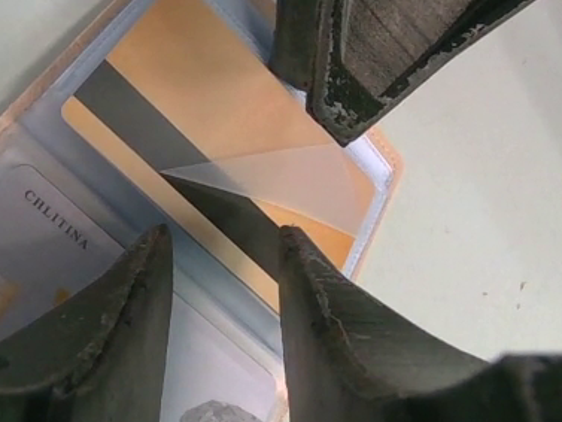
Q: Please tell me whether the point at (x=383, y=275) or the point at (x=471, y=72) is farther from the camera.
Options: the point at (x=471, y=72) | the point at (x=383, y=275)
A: the point at (x=471, y=72)
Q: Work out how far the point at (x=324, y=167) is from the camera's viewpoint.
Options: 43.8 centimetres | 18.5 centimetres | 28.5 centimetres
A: 18.5 centimetres
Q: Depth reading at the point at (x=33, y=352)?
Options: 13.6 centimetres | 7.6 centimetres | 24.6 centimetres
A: 7.6 centimetres
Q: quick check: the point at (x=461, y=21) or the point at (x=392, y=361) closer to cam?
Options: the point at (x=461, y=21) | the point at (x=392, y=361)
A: the point at (x=392, y=361)
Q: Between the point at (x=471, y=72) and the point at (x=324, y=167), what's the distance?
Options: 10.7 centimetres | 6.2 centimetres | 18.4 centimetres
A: 10.7 centimetres
